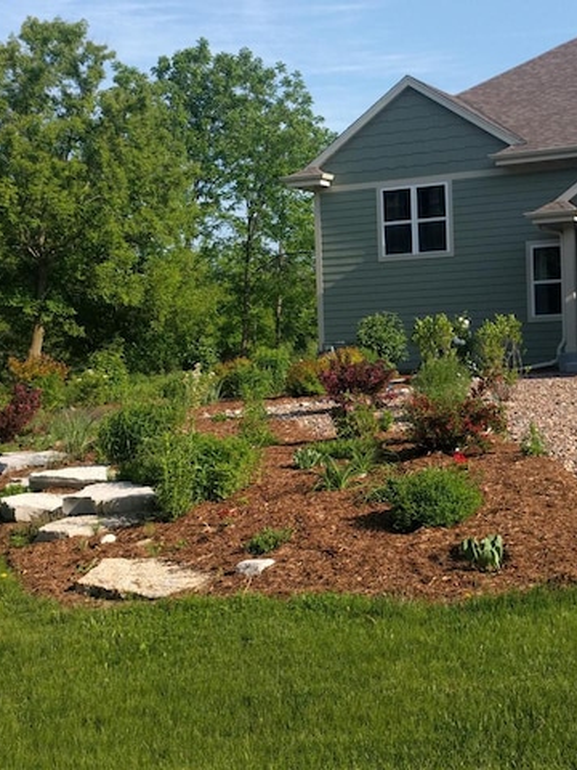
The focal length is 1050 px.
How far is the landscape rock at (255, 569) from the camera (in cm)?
621.9
